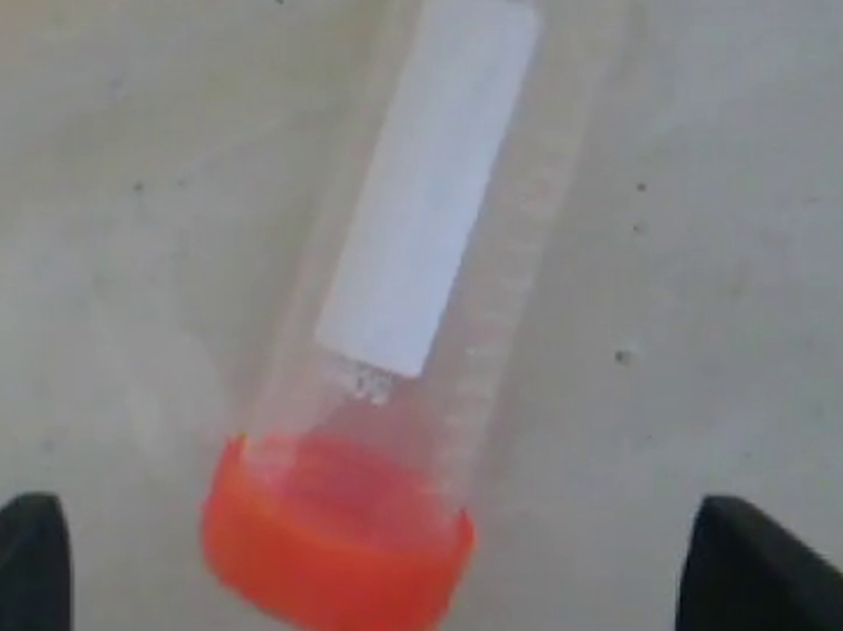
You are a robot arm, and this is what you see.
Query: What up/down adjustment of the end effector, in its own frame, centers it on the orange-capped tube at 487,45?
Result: up: 4.7 cm
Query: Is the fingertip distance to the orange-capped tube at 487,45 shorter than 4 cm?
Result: no
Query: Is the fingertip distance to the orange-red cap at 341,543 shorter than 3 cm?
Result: yes
